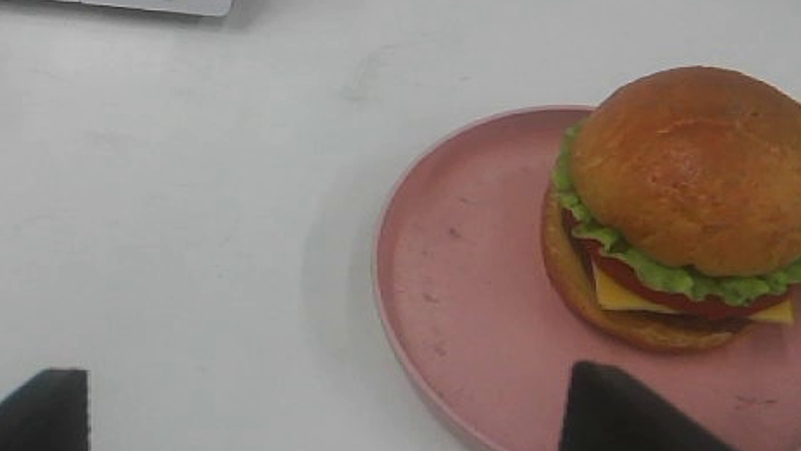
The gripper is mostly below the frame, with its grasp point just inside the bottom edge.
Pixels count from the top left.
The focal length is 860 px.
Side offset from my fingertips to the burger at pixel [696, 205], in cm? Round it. right: 15 cm
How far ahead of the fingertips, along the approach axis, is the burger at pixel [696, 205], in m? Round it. 0.21 m
